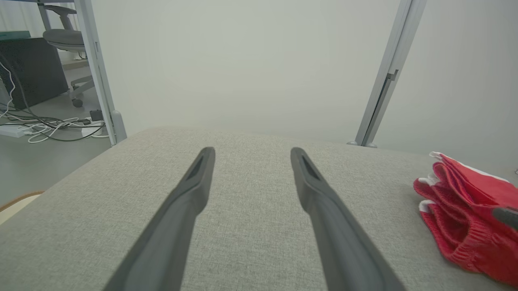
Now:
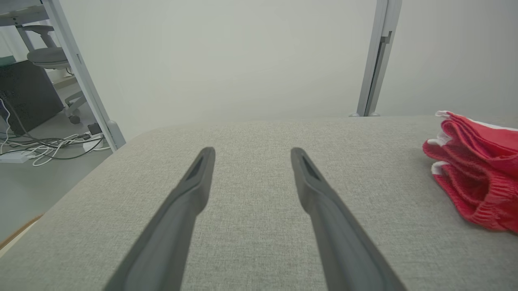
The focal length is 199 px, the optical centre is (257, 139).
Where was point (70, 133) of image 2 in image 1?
[71, 115]
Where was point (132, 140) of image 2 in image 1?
[138, 133]
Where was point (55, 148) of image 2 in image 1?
[53, 128]
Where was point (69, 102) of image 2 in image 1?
[75, 85]
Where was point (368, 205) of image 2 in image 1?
hidden
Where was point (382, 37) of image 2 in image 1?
[388, 74]
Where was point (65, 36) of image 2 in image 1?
[87, 24]
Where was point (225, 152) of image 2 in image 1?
[227, 160]
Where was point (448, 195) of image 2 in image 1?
[432, 232]
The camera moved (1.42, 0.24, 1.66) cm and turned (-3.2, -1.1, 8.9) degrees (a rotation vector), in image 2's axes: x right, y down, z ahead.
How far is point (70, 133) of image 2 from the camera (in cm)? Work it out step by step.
Match in image 1: (71, 115)
Lens distortion: small
Without the rotation = (71, 115) rotated by (3.2, 1.1, -8.9) degrees = (75, 133)
Shift in x = 75 - 70 = 5 px, too small to triangulate
Depth by eye ~ 142.5 cm
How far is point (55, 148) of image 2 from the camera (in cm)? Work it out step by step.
Match in image 1: (53, 128)
Lens distortion: too large to triangulate
Depth by eye ~ 124.1 cm
